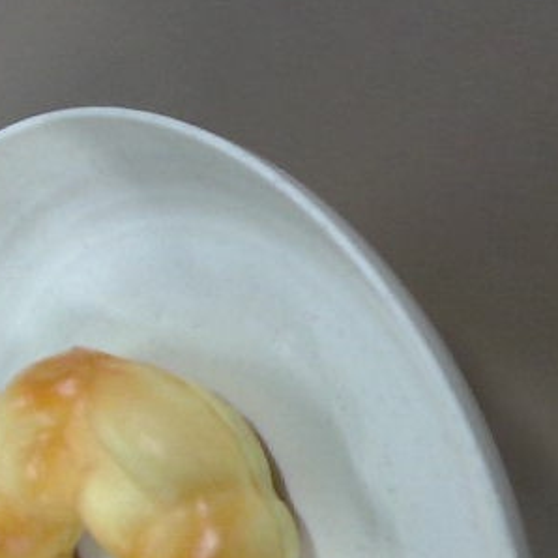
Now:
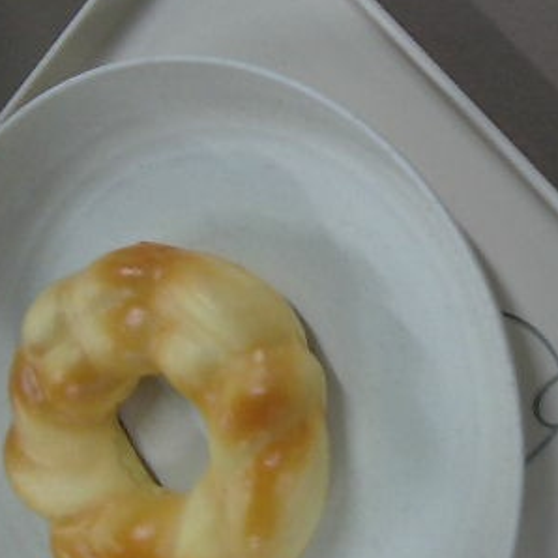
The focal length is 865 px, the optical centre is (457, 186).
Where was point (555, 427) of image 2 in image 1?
out of view
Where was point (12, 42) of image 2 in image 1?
out of view
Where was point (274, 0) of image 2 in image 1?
out of view
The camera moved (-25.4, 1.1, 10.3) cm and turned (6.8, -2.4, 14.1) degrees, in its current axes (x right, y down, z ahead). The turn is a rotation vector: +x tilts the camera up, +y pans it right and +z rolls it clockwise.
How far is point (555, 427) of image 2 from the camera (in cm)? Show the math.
Same point in image 1: out of view, so can't triangulate
Depth ≈ 22.7 cm
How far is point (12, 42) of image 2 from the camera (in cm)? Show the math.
Same point in image 1: out of view, so can't triangulate
Depth ≈ 28.8 cm
